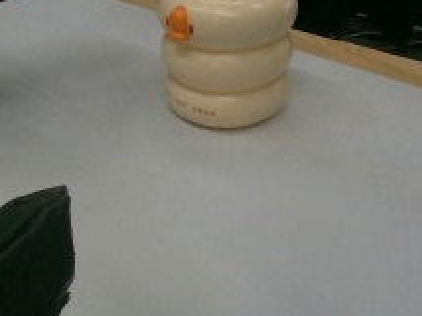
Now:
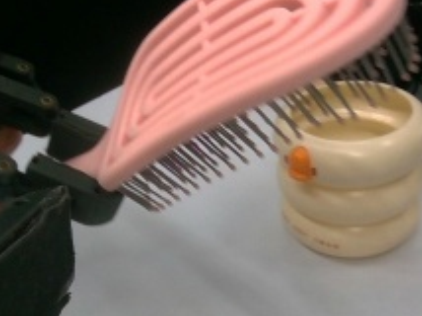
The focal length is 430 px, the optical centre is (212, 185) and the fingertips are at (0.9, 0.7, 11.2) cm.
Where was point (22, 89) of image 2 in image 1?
out of view
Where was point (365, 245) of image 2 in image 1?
[240, 114]
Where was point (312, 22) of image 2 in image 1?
out of view
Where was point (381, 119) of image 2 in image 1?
out of view
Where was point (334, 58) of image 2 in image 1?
out of view
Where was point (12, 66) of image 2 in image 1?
out of view
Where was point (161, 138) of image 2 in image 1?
out of view
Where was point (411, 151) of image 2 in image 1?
[277, 17]
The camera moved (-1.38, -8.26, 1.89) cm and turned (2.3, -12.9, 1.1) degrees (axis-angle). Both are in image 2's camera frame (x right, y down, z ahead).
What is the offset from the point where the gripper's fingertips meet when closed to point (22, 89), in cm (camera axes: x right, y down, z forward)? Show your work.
Match in image 1: out of view, so can't triangulate
Depth ~ 18.7 cm
Right of the camera = (x - centre x) * depth / focal length = (22 - 212) * 18.7 / 430 = -8.3 cm
Down from the camera = (y - centre y) * depth / focal length = (89 - 185) * 18.7 / 430 = -4.2 cm
Offset = (right, down, depth) - fingertips = (-8.3, -4.2, 18.7) - (0.9, 0.7, 11.2) = (-9.2, -4.9, 7.5) cm
Would closing now pinch that exact spot? no
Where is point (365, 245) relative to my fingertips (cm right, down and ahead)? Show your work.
Match in image 1: (240, 114)
Lens distortion: small
Without the rotation = (240, 114) rotated by (-2.3, 12.9, -1.1) degrees = (339, 128)
Shift in y = 128 - 245 = -117 px
Pixels from centre = 128 - 185 = -57 px
Depth = (focal length * move down - pixels from centre * move ahead) / shift = (430 * (-8.26) - (-57) * 1.89) / (-117) = (-3551.8 - (-107.73)) / (-117) = -3444.07 / (-117) = 29.4 cm
Right of the camera = (x - centre x) * depth / focal length = (365 - 212) * 29.4 / 430 = 10.5 cm
Down from the camera = (y - centre y) * depth / focal length = (245 - 185) * 29.4 / 430 = 4.1 cm
Offset = (right, down, depth) - fingertips = (10.5, 4.1, 29.4) - (0.9, 0.7, 11.2) = (9.6, 3.4, 18.2) cm
Would closing now pinch that exact spot? no
